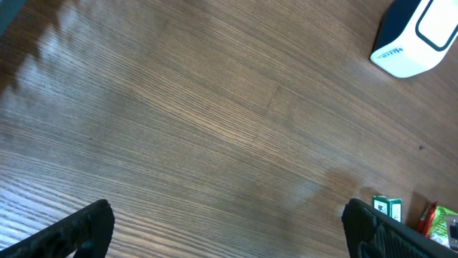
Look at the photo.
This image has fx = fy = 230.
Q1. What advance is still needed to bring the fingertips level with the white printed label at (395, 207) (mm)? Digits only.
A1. 190

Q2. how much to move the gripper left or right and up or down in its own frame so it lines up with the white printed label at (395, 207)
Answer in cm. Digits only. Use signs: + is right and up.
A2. [+25.1, -18.5]

